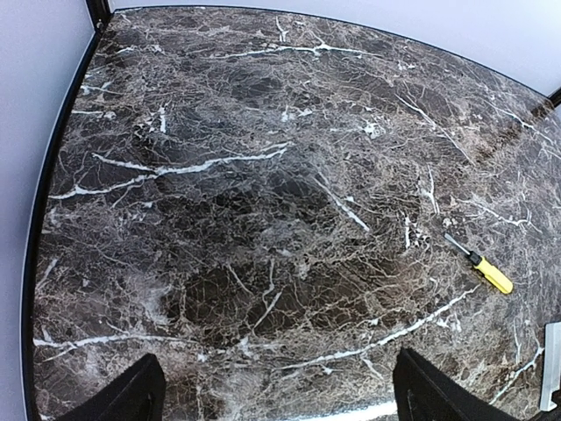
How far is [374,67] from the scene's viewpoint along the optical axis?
42.5cm

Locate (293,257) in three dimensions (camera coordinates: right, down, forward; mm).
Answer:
(20, 46, 304)

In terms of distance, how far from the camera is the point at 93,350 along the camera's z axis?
9.36 inches

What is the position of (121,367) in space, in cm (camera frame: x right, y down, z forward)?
(-14.6, 15.0, 23.8)

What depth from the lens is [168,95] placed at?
1.131 ft

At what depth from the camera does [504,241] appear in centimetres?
36.1

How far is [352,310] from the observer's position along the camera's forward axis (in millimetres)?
295

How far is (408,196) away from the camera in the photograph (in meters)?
0.353

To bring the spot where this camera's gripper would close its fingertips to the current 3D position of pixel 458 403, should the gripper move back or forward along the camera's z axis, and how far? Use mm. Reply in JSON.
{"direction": "back", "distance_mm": 38}

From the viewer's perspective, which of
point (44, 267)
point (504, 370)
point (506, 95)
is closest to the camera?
point (44, 267)

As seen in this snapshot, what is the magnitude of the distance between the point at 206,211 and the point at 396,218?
0.219 meters

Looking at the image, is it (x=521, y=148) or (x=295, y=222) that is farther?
(x=521, y=148)

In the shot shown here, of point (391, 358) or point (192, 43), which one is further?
point (192, 43)

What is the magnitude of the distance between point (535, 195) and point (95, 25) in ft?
2.821

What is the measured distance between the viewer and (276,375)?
26.1cm

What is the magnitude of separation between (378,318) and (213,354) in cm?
17.4

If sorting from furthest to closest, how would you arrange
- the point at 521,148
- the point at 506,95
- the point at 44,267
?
the point at 506,95 → the point at 521,148 → the point at 44,267

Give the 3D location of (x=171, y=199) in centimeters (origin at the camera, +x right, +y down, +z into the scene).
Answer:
(-10.6, -1.3, 30.2)

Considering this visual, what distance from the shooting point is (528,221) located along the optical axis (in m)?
0.387

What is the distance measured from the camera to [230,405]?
0.802 feet

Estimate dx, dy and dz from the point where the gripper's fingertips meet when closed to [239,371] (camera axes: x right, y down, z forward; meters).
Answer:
(-0.034, 0.097, 0.165)

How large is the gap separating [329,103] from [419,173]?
15.2 cm

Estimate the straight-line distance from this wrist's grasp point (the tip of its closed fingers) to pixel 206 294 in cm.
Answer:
19.8

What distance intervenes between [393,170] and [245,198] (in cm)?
19.1

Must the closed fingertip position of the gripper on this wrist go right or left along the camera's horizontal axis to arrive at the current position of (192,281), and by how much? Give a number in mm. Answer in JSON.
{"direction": "left", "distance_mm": 81}

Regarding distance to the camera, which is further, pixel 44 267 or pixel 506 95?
pixel 506 95

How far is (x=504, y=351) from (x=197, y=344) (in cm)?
40.6
